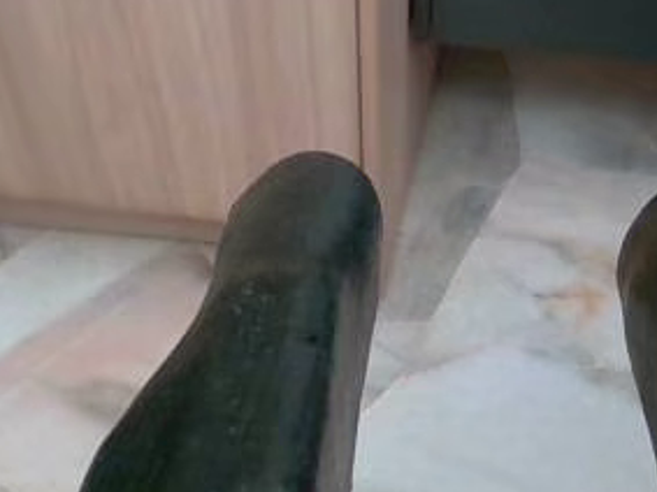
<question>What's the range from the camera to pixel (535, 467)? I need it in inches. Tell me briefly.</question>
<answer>Pixel (535, 467) sits about 34 in away.</answer>
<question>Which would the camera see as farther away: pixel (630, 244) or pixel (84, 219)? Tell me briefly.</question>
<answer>The more distant is pixel (84, 219).</answer>
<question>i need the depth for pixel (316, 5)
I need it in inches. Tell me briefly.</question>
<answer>I'd say 31 in.</answer>
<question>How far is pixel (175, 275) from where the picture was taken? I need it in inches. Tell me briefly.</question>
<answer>Around 42 in.</answer>
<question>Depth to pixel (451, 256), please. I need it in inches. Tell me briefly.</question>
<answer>About 42 in from the camera.</answer>
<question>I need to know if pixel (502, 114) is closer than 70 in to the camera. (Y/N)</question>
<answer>Y</answer>
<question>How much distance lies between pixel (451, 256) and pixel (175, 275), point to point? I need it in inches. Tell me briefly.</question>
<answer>12 in</answer>
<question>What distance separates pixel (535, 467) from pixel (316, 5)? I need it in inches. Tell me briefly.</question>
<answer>Around 18 in, point to point.</answer>
